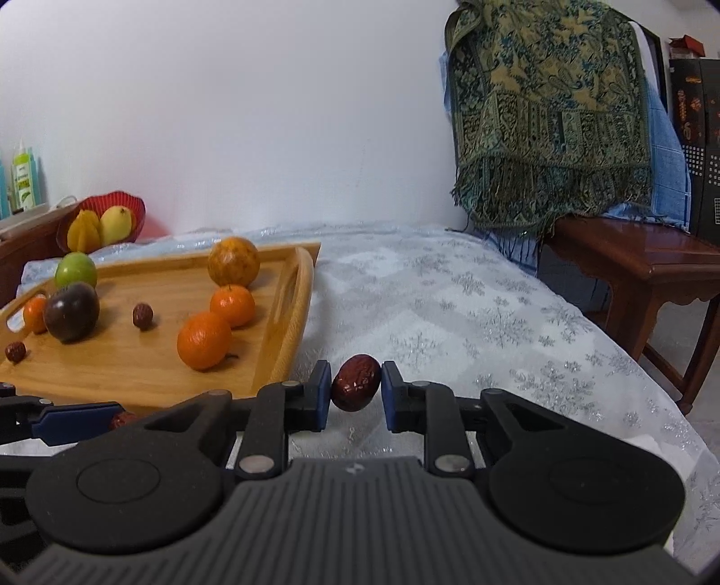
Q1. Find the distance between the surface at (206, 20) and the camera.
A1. Approx. 20.7 in

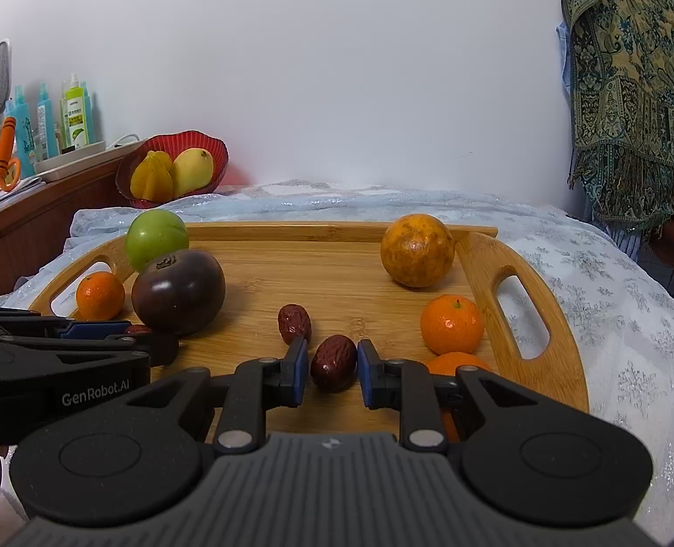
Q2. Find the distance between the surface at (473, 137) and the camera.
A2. Approx. 22.5 in

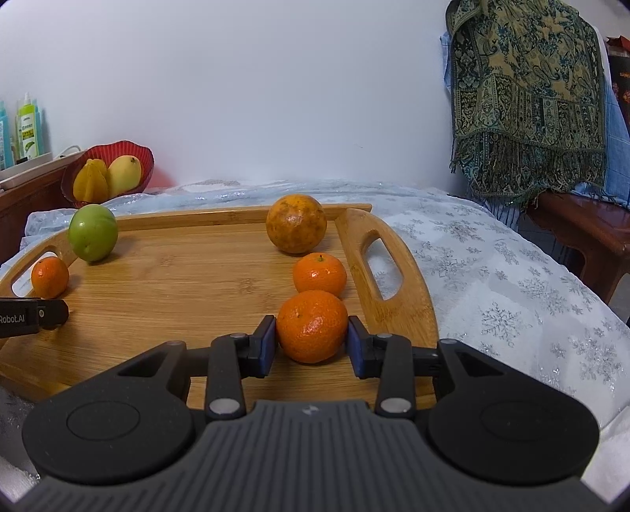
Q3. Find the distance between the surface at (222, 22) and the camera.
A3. Approx. 19.5 in

